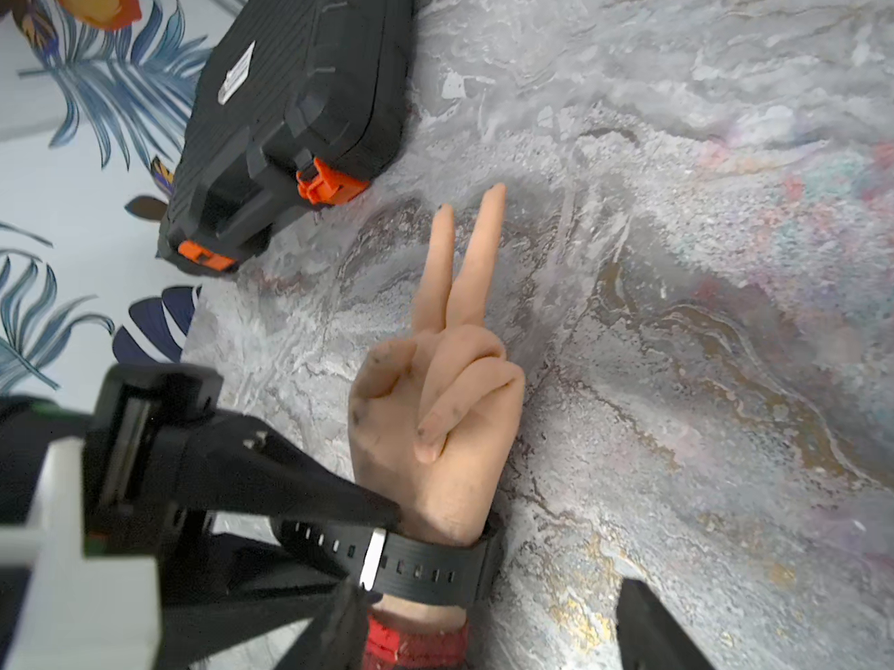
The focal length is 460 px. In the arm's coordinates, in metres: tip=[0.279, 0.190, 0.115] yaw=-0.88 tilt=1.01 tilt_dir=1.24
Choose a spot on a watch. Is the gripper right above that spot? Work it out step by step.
Watch: at (426, 563)
Where the gripper would land: (674, 572)
Error right in the picture ≈ -0.082 m
Error up in the picture ≈ 0.001 m
Picture right, in the arm's axes = (cos(yaw), sin(yaw)) = (cos(-0.88), sin(-0.88)) = (0.637, -0.771)
Picture up, in the arm's axes = (-sin(yaw), cos(yaw)) = (0.771, 0.637)
Move = error right × picture right + error up × picture up = -0.082 × (0.637, -0.771) + 0.001 × (0.771, 0.637) = (-0.051, 0.064) m
New position = tip + move = (0.279, 0.190) + (-0.051, 0.064) = (0.228, 0.254) m
Distance to move = √((-0.051)² + 0.064²) = 0.082 m
Lined up (within 0.02 m)? 0.082 ≥ 0.02, so no
